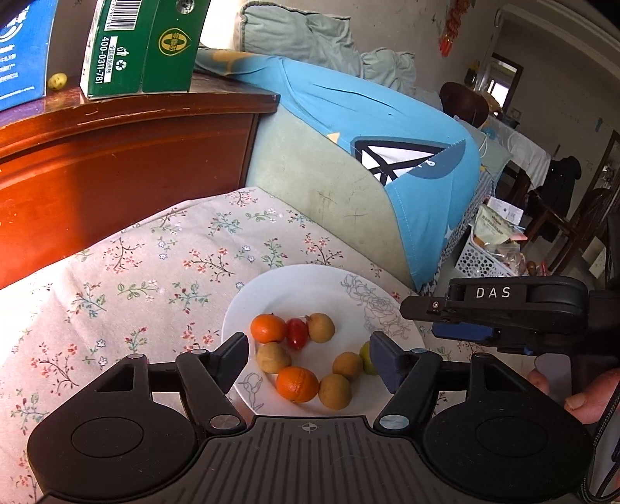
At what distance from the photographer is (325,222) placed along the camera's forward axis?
413mm

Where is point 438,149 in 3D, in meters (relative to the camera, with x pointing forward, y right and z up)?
(0.283, 0.143, 0.133)

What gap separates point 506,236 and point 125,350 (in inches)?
48.28

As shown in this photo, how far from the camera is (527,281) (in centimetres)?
11.7

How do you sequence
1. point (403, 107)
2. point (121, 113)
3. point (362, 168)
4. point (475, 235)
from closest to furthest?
point (121, 113)
point (403, 107)
point (362, 168)
point (475, 235)

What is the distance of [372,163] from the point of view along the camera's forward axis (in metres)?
0.33

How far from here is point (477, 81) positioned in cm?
209.6

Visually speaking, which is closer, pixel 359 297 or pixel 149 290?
pixel 149 290

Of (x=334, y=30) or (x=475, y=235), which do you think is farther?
(x=475, y=235)

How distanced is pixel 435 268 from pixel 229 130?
0.34 m

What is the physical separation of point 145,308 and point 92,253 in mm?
107

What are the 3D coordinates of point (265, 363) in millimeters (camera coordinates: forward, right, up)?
(221, -36, -76)

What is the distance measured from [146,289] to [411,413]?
27.8 cm

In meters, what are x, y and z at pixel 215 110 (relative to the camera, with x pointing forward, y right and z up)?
(0.305, -0.117, 0.194)

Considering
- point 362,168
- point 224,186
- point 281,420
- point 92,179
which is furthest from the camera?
point 224,186

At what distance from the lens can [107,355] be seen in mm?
197

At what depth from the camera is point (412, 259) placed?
0.35m

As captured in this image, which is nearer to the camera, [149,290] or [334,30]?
[149,290]

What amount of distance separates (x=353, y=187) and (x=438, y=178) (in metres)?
0.11

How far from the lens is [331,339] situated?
0.28 m

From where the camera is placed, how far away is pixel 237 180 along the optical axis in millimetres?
445

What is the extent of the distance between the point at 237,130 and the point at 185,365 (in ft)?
1.22

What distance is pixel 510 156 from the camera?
4.547 ft
